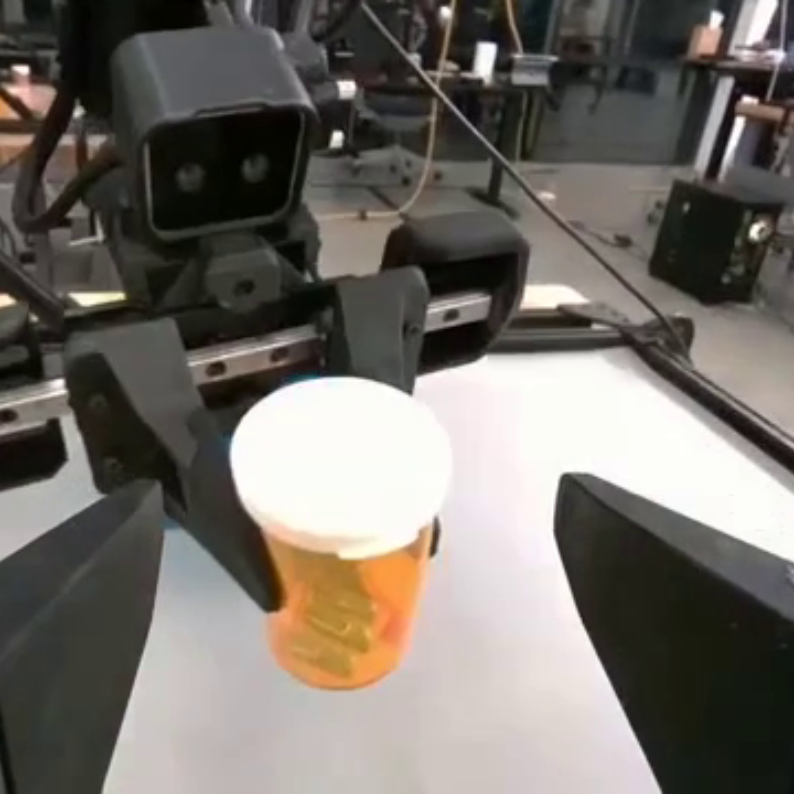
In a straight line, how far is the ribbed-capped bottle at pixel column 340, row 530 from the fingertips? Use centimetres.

2.3

